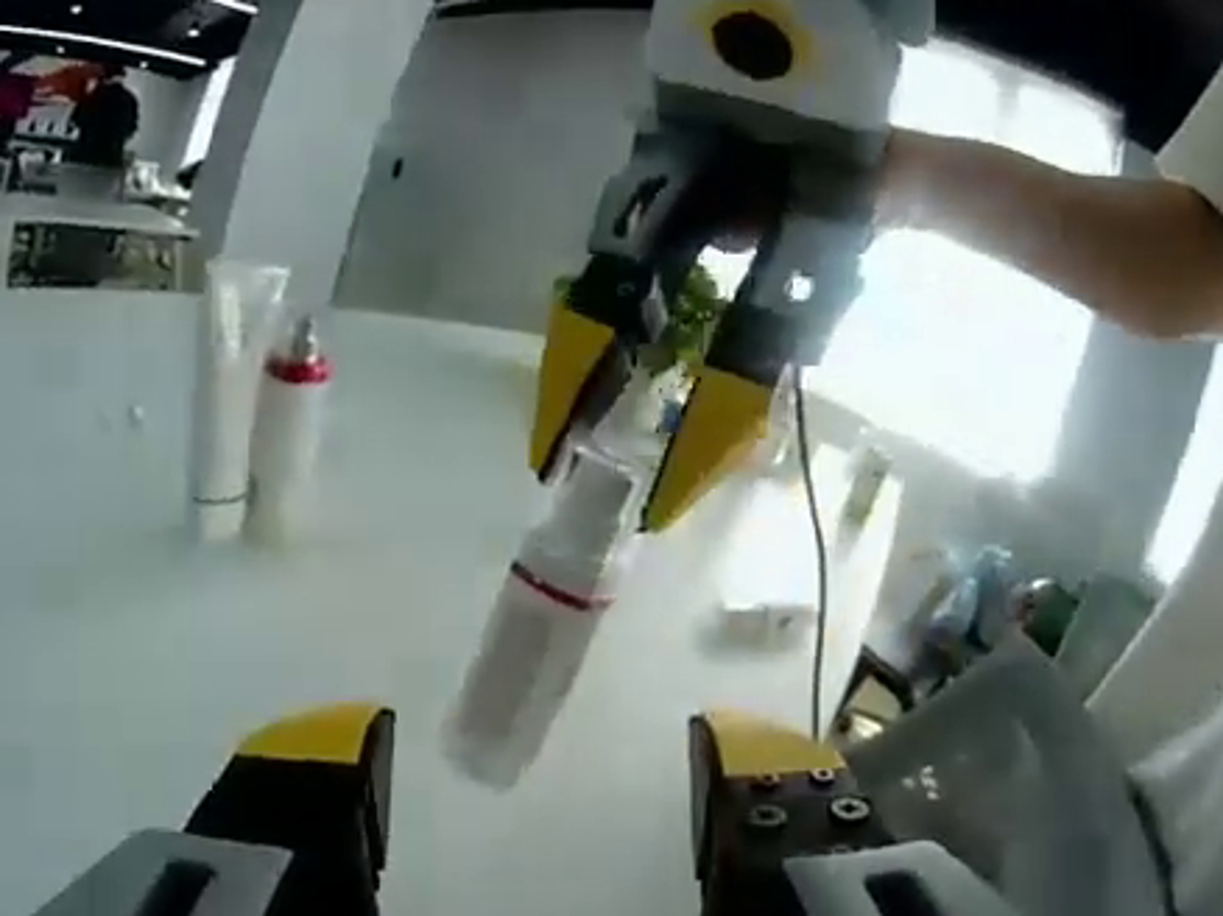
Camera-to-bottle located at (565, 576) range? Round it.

16 centimeters

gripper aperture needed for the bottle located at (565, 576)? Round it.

3 centimeters

